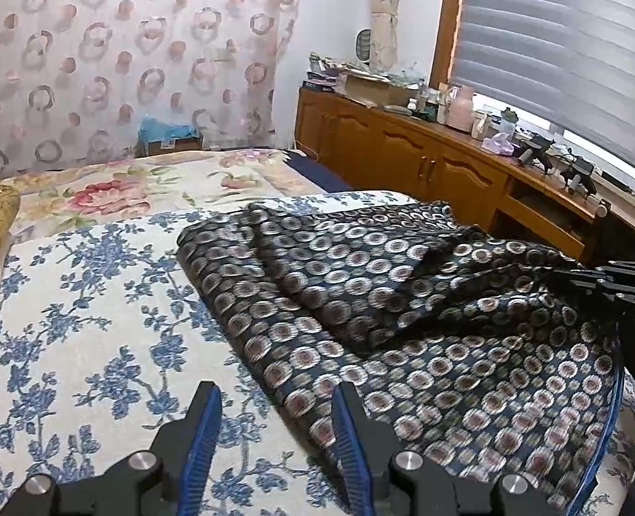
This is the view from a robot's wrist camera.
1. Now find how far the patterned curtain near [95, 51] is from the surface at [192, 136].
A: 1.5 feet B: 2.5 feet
B
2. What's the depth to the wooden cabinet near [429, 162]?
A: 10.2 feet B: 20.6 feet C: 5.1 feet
C
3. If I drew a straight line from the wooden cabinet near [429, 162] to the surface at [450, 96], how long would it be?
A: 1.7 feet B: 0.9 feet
A
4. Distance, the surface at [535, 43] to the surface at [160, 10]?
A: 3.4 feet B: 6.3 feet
B
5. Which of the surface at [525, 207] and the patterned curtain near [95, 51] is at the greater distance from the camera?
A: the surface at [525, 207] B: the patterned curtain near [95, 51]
B
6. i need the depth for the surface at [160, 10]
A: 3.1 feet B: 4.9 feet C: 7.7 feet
B
